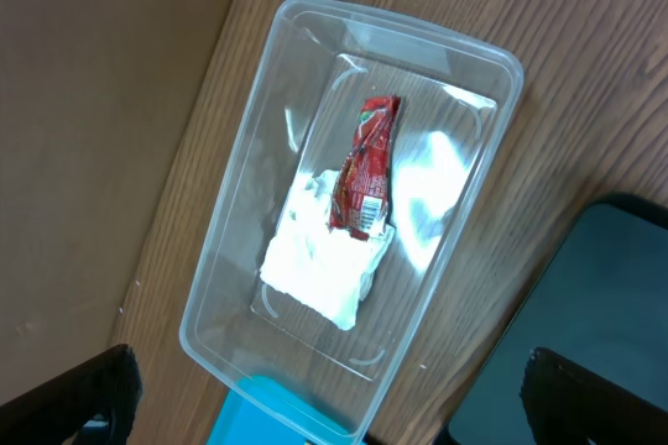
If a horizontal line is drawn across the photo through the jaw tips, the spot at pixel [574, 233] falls above it.
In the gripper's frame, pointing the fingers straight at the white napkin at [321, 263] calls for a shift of 10 millimetres left and 135 millimetres down.
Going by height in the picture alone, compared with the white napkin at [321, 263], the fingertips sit lower.
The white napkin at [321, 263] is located 308 millimetres from the end effector's fingertips.
